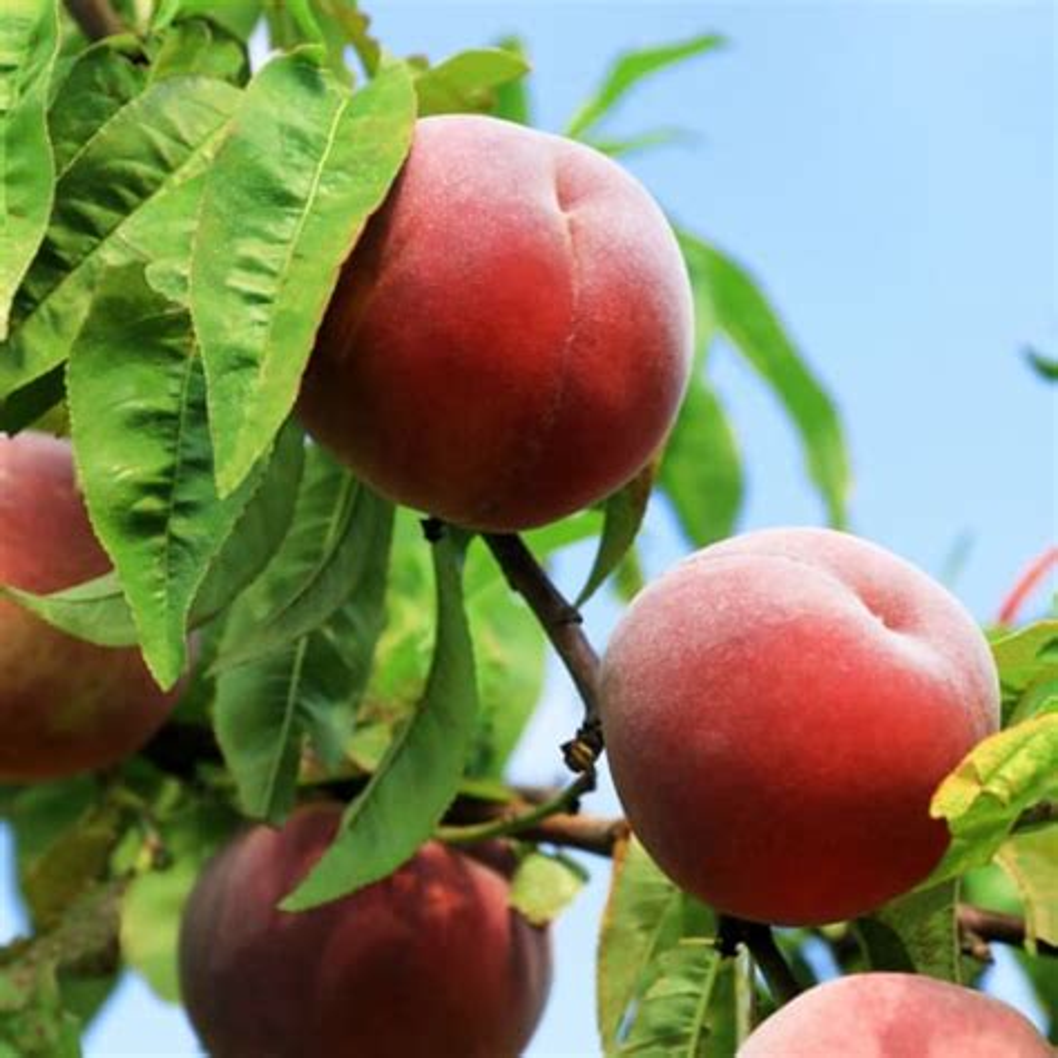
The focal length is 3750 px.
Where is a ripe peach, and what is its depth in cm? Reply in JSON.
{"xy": [505, 331], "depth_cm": 69.0}
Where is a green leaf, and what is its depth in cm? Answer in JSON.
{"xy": [286, 237], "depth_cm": 66.4}
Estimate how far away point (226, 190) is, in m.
0.668
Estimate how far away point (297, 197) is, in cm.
67.2
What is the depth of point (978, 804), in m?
0.638
